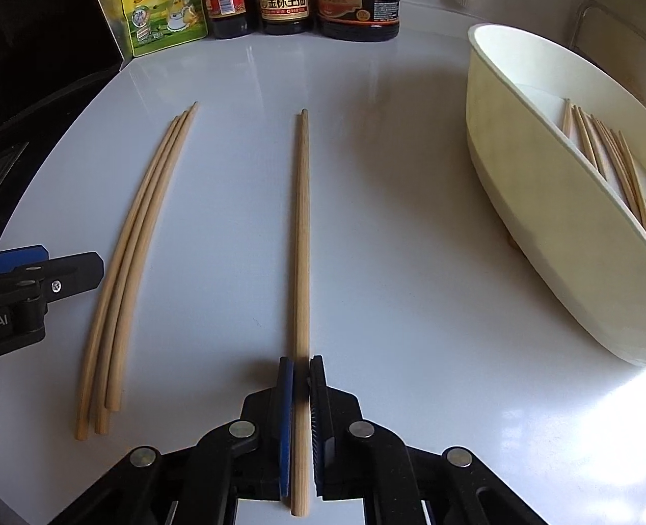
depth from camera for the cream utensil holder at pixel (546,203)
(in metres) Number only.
0.109

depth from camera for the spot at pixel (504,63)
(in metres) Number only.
0.199

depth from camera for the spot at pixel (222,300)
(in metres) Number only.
0.143

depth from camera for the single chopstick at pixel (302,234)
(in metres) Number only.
0.160

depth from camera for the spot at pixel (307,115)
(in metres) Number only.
0.215

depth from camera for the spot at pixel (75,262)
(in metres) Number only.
0.113

